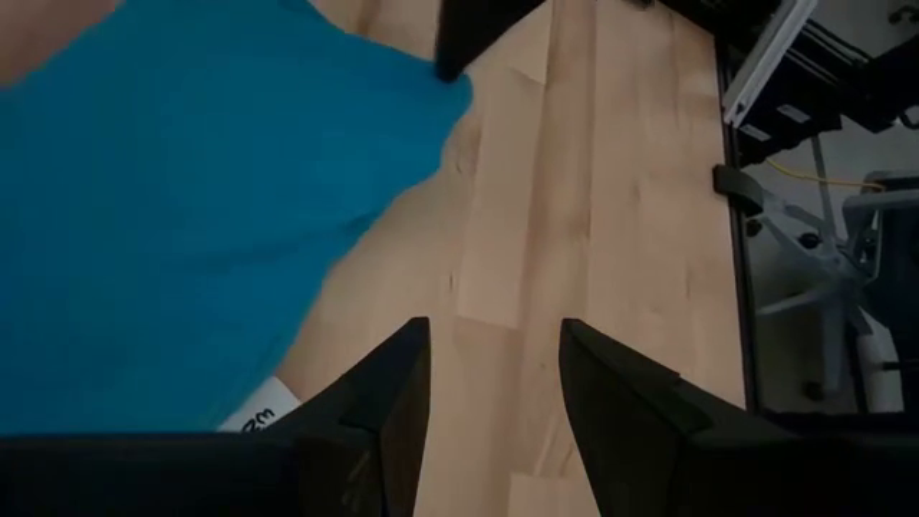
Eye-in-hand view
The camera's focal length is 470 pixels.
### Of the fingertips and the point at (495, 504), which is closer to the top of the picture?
The fingertips

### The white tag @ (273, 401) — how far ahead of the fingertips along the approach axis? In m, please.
Roughly 0.081m

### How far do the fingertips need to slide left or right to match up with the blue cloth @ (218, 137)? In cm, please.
13.4cm to the left

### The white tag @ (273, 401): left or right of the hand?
Left

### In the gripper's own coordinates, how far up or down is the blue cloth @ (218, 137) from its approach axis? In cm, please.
3.5cm up

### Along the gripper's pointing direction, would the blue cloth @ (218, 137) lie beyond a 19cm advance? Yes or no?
No

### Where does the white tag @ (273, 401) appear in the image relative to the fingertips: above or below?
Below

